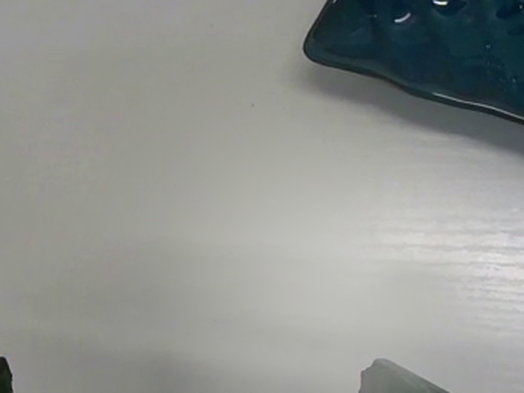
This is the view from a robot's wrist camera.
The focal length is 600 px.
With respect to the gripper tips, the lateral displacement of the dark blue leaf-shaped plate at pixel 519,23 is 11.4cm right.
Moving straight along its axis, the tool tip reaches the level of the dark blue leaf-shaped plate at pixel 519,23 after 11.7cm.
